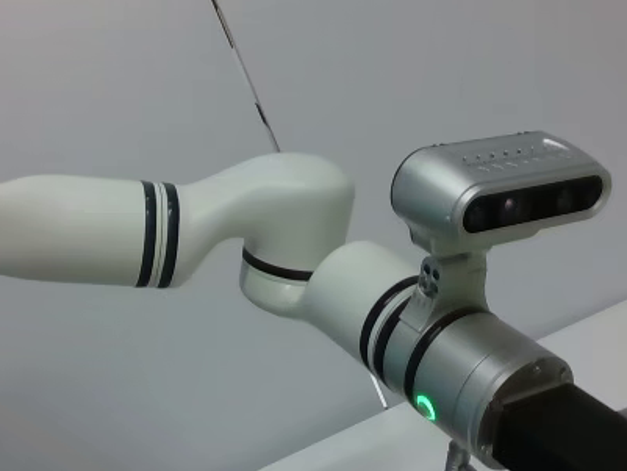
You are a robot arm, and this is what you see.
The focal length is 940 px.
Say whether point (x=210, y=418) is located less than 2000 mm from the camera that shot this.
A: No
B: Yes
B
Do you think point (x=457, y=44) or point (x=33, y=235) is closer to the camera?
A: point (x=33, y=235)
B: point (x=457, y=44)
A
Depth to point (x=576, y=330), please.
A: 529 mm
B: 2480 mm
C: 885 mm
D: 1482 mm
C
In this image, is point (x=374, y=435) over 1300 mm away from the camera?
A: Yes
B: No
B
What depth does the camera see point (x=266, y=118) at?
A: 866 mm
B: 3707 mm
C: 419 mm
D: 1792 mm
A
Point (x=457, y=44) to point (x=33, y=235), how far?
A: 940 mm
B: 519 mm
B
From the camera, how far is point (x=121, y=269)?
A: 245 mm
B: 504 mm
B
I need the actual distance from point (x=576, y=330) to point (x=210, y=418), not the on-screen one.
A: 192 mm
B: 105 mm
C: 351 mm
C
